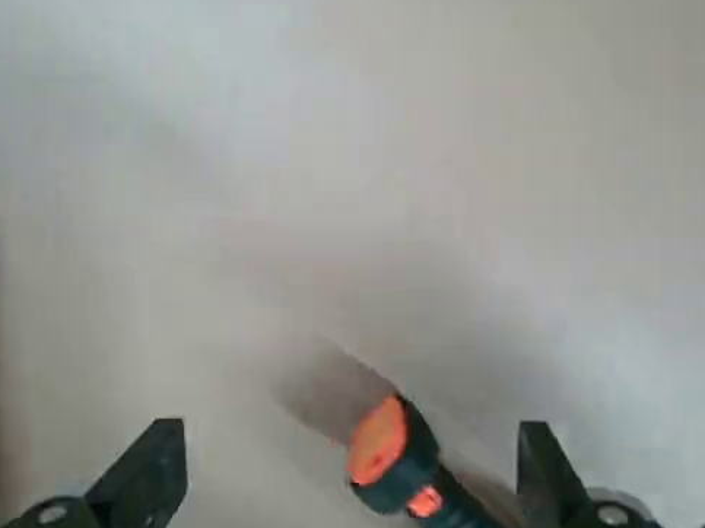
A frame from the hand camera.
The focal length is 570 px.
What's the straight distance from the scanner at 405,483 over to the point at 145,461?

20.1 centimetres.

How far into the scene is the scanner at 405,483, counting from the camera?

29.6 centimetres.

In three-dimensional space, how far apart are the point at 593,64 and the point at 28,264?

35.5 centimetres.

the point at 28,264 or the point at 145,461 nearer to camera

The point at 145,461.

